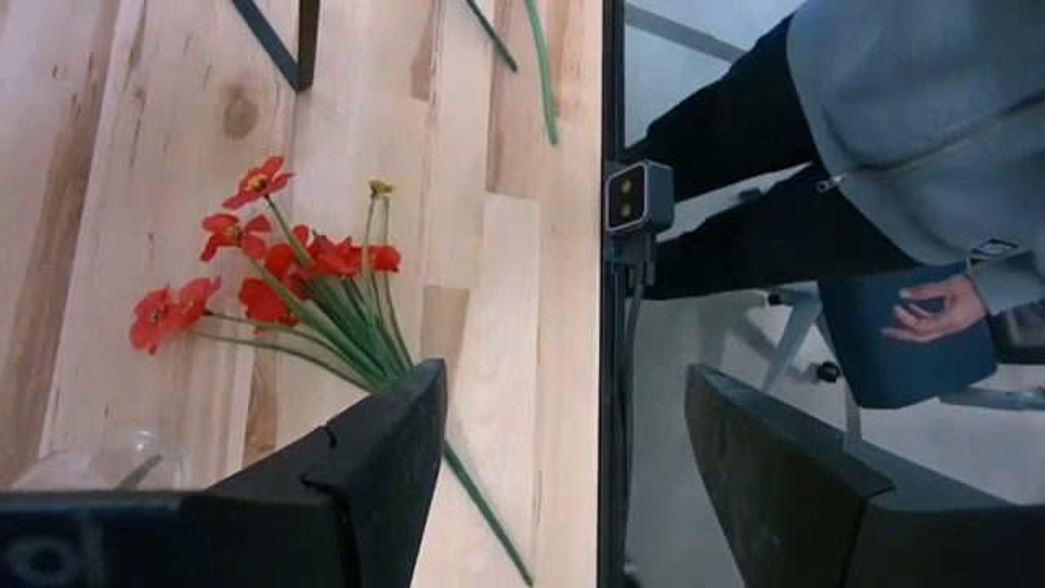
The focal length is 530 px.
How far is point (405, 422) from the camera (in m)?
0.08
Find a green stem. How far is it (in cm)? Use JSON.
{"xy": [546, 90], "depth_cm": 40.2}
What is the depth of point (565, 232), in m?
0.39
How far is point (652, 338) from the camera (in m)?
1.45
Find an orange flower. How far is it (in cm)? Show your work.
Position in the image: (263, 180)
Opposite edges: (223, 206), (278, 171)
Size in the image = sqrt((278 - 223)^2 + (206 - 171)^2) = 65 px
Actual size: about 3.1 cm
Depth = focal length * actual size / size in the image = 530 * 3.1 / 65 = 25.3 cm
